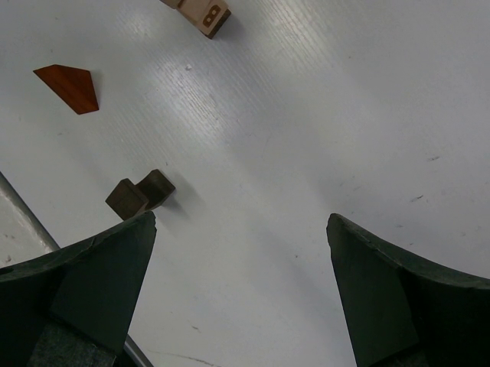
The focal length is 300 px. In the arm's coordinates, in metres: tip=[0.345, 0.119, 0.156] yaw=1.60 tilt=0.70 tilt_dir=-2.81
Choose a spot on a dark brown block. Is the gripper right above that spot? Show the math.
Dark brown block: at (70, 83)
Spot straight below the gripper: (284, 171)
Error right in the image ≈ -0.211 m
Error up in the image ≈ 0.083 m
Image right, in the arm's axes = (cos(yaw), sin(yaw)) = (cos(1.60), sin(1.60)) = (-0.029, 1.000)
Image up, in the arm's axes = (-sin(yaw), cos(yaw)) = (-1.000, -0.029)
Move = error right × image right + error up × image up = -0.211 × (-0.029, 1.000) + 0.083 × (-1.000, -0.029) = (-0.077, -0.213) m
Target = tip + move = (0.345, 0.119) + (-0.077, -0.213) = (0.268, -0.094) m
Length of the move = √((-0.077)² + (-0.213)²) = 0.226 m
Lined up (within 0.02 m)? 0.226 ≥ 0.02, so no
